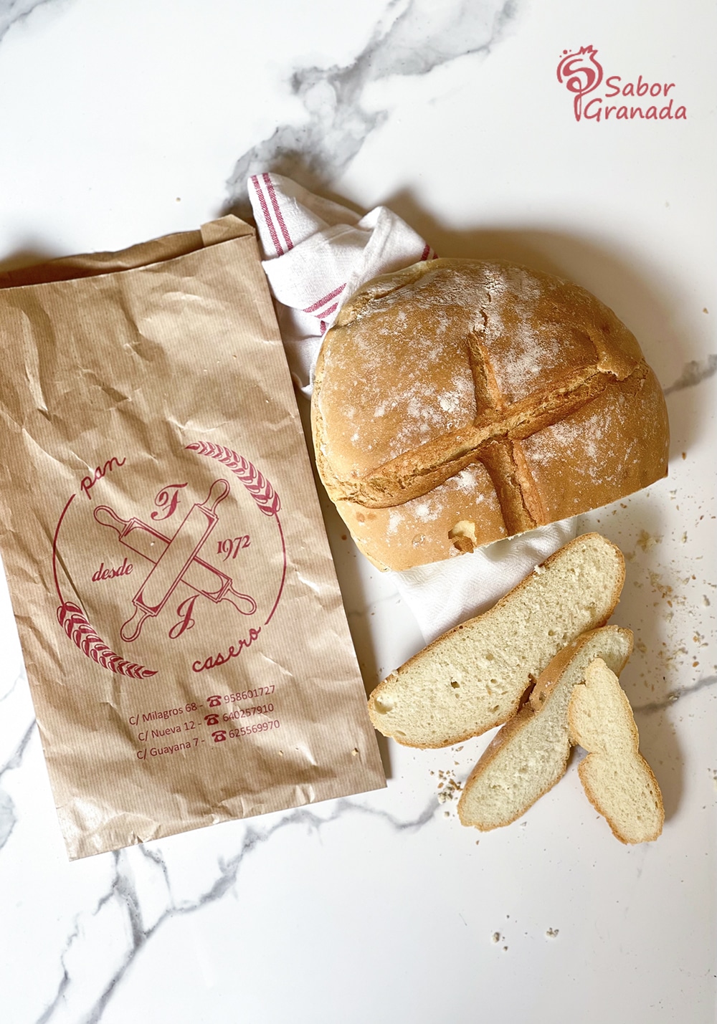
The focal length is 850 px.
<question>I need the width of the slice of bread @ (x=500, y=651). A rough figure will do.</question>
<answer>The physical width of the slice of bread @ (x=500, y=651) comes out to 61 mm.</answer>
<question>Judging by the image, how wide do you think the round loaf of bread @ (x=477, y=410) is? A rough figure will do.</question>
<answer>The true width of the round loaf of bread @ (x=477, y=410) is 216 mm.</answer>
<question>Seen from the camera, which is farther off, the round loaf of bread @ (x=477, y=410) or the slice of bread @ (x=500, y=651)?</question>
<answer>Looking at the round loaf of bread @ (x=477, y=410) and the slice of bread @ (x=500, y=651), the one further back is the slice of bread.</answer>
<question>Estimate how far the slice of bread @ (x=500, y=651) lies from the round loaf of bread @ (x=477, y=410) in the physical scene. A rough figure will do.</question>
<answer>Straight-line distance, the round loaf of bread @ (x=477, y=410) to the slice of bread @ (x=500, y=651): 183 mm.</answer>
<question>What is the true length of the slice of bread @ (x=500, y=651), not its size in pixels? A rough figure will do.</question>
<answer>Measured along its longest side, the slice of bread @ (x=500, y=651) is about 212 mm.</answer>
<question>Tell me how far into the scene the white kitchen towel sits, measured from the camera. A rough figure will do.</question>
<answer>The distance from the camera to the white kitchen towel is 584 mm.</answer>
